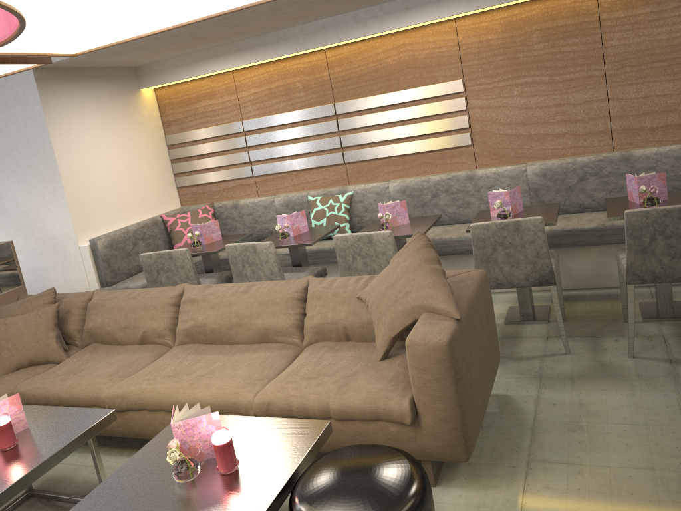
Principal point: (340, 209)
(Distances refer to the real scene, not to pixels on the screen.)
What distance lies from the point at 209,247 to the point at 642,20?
11.1 feet

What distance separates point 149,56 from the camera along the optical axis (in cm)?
480

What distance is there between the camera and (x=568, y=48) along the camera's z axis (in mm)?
4116

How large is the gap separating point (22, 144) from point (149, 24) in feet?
9.65

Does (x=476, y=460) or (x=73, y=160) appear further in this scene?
(x=73, y=160)

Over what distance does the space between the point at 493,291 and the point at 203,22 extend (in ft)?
8.91

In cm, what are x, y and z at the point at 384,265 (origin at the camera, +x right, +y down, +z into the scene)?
(26, 32, 339)

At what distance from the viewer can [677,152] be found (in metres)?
3.85

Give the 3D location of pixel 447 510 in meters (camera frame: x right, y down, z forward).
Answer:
(0.39, 1.09, 2.13)

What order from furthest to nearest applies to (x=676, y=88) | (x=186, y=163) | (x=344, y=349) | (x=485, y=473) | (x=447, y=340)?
1. (x=186, y=163)
2. (x=676, y=88)
3. (x=344, y=349)
4. (x=485, y=473)
5. (x=447, y=340)

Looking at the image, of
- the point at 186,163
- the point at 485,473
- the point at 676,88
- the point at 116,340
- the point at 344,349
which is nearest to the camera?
the point at 485,473

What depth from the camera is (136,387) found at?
2738 millimetres

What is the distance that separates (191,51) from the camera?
498 cm

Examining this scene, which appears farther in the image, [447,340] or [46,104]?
[46,104]

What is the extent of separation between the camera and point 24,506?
104 inches

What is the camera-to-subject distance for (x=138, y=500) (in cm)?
182

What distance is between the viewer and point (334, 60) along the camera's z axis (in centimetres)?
478

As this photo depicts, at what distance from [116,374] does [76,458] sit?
1.62ft

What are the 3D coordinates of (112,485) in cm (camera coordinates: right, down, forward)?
(-75, 91, 193)

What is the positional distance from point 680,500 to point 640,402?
63 cm

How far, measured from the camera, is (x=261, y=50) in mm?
4805

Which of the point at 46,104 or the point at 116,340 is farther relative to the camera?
the point at 46,104

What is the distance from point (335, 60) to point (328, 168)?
2.93 feet
